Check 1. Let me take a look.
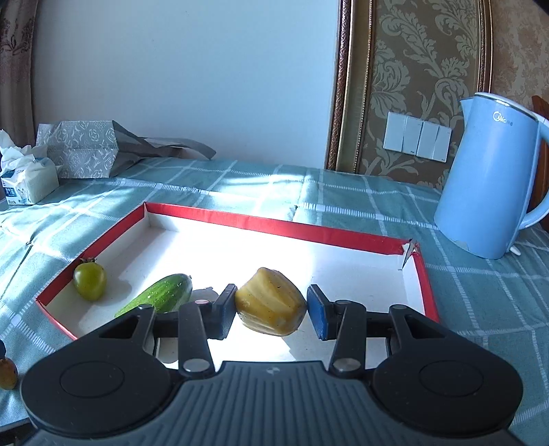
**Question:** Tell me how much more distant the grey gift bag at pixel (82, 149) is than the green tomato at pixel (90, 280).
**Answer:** 0.240 metres

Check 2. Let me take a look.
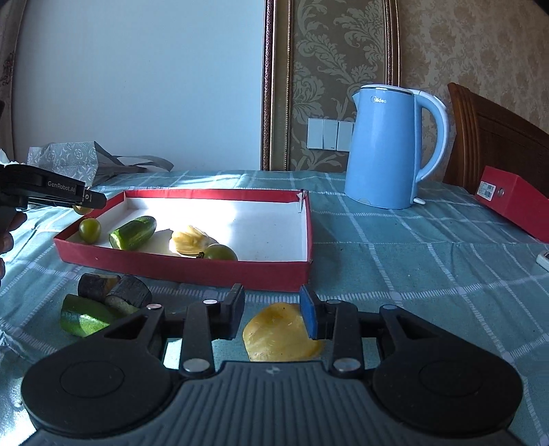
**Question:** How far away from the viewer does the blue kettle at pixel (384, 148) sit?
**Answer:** 0.422 metres

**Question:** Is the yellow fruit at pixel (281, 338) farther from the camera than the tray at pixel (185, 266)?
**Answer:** No

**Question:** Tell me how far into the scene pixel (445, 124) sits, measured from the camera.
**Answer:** 0.353 metres

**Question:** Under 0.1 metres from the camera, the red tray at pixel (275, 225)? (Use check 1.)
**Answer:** No

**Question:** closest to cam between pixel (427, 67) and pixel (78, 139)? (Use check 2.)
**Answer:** Pixel (427, 67)

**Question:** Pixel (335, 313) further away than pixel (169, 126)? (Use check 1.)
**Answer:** No

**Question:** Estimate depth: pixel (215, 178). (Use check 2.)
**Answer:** 0.589 metres

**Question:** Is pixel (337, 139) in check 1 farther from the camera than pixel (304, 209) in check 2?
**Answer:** Yes

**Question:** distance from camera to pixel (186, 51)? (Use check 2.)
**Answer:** 0.637 metres

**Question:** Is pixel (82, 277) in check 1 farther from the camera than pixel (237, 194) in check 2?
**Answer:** No

